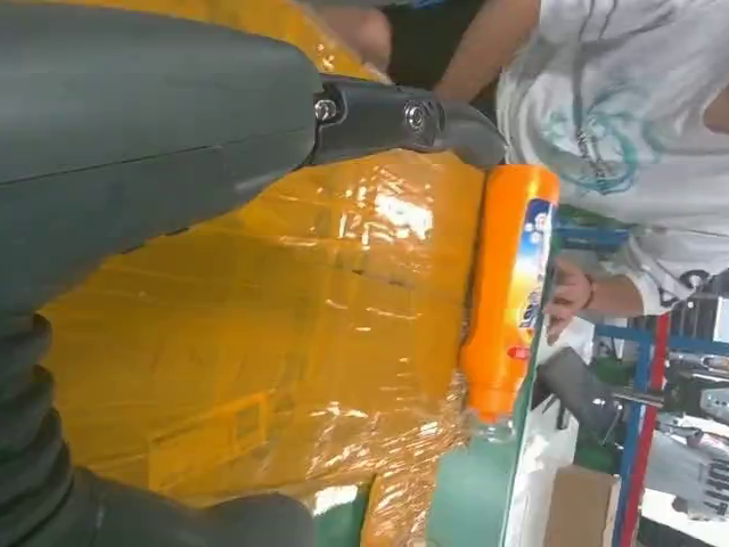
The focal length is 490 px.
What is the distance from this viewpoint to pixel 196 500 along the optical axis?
26.4cm

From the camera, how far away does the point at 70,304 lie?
196 mm

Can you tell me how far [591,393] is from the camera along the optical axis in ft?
2.91

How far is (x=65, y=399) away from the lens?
0.654 ft

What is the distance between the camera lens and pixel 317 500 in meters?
0.35

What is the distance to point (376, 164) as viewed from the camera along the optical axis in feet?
1.17
